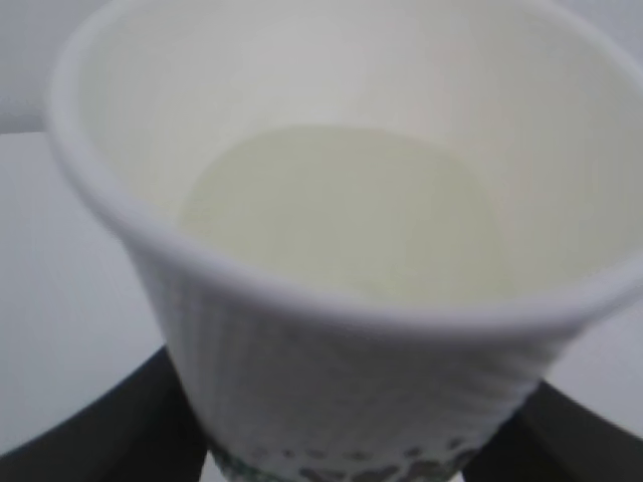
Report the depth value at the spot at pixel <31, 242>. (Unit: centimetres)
about 27.9 cm
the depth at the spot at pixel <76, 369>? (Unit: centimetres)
about 21.9 cm
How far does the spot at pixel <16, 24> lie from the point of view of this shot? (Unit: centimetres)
about 32.3 cm
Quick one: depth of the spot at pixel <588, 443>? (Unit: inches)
about 2.7 in
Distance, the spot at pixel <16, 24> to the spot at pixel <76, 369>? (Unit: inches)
about 9.4 in
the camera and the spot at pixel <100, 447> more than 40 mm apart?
yes
